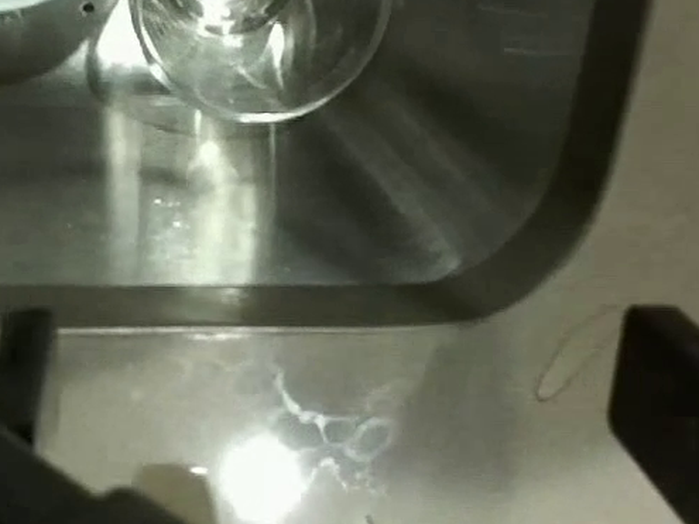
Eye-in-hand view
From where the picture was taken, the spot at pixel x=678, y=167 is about 0.223 m away.
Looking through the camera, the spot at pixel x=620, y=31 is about 0.214 m away.
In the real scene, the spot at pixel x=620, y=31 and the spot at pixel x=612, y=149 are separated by 0.023 m, point to point.
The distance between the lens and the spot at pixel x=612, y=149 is 0.219 m.
